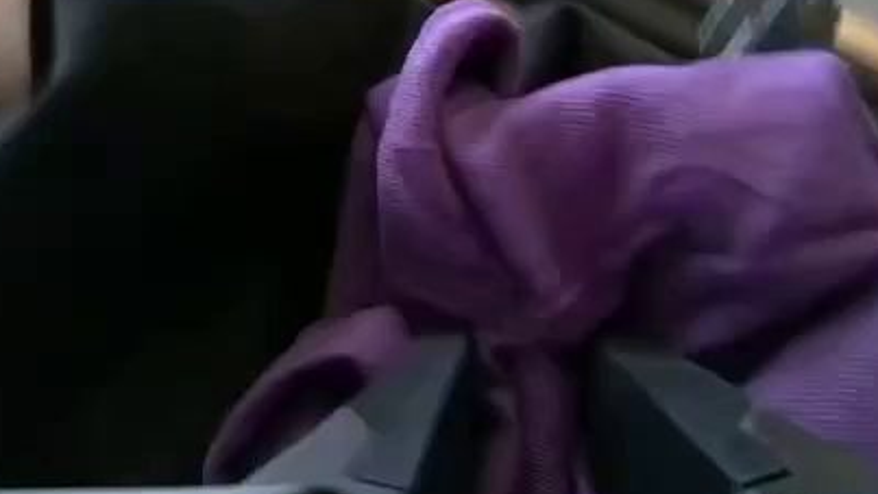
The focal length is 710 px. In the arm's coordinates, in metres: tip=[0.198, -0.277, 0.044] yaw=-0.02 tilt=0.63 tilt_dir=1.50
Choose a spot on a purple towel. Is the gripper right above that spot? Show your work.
Purple towel: at (674, 203)
Where the gripper would land: (535, 344)
Error right in the image ~ 0.017 m
Error up in the image ~ 0.016 m
Image right, in the arm's axes = (cos(yaw), sin(yaw)) = (cos(-0.02), sin(-0.02)) = (1.000, -0.020)
Image up, in the arm's axes = (-sin(yaw), cos(yaw)) = (0.020, 1.000)
Move = error right * image right + error up * image up = 0.017 * (1.000, -0.020) + 0.016 * (0.020, 1.000) = (0.017, 0.016) m
New position = tip + move = (0.198, -0.277) + (0.017, 0.016) = (0.215, -0.261) m
Distance to move = sqrt(0.017**2 + 0.016**2) = 0.023 m
Lined up (within 0.02 m)? 0.023 >= 0.02, so no
